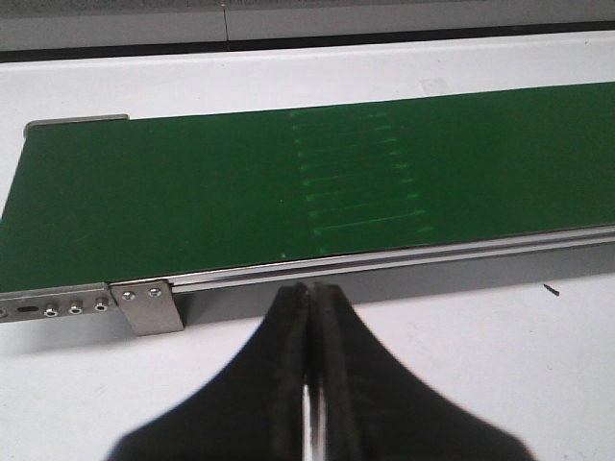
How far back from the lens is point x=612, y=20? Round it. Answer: 0.63 meters
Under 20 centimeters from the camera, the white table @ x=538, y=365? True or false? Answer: false
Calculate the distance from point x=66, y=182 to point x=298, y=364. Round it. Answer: 0.32 meters
